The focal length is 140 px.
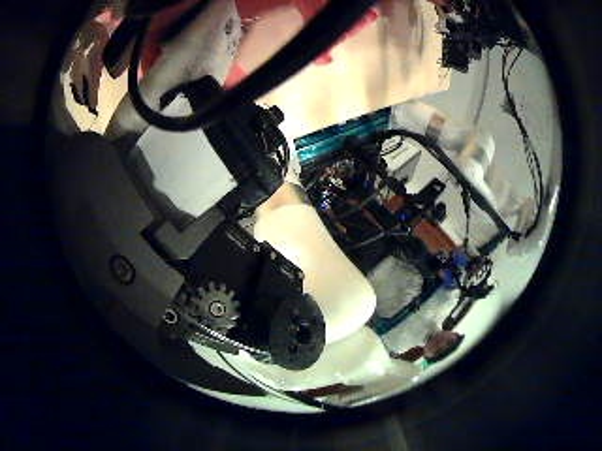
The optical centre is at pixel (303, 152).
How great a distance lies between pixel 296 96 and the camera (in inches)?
8.70

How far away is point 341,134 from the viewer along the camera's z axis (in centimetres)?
36.4

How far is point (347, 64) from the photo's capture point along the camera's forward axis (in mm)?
221

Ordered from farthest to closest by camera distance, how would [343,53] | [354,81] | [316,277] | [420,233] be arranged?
[420,233] → [354,81] → [343,53] → [316,277]

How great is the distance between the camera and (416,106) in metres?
0.334

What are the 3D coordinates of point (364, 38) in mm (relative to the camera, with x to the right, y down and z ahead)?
(111, -208, 201)

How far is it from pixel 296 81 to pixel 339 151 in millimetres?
246

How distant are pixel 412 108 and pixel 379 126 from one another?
12.0 cm

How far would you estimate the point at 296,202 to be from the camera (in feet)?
0.589

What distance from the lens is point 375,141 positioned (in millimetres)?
438

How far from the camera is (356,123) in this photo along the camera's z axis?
0.366 metres

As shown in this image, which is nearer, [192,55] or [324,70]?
[192,55]

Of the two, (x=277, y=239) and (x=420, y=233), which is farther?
(x=420, y=233)

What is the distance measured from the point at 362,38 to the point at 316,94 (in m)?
0.140

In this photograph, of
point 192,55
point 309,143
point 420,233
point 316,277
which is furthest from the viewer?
point 420,233

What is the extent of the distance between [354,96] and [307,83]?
10.7cm

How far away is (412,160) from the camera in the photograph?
1.050 m

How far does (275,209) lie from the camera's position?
0.165m

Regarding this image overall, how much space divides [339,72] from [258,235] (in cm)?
27.8

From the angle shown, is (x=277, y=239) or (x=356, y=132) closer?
(x=277, y=239)

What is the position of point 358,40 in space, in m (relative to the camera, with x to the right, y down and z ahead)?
(0.098, -0.199, 0.201)

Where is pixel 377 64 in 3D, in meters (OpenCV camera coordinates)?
(0.152, -0.179, 0.241)

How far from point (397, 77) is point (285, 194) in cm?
36.1
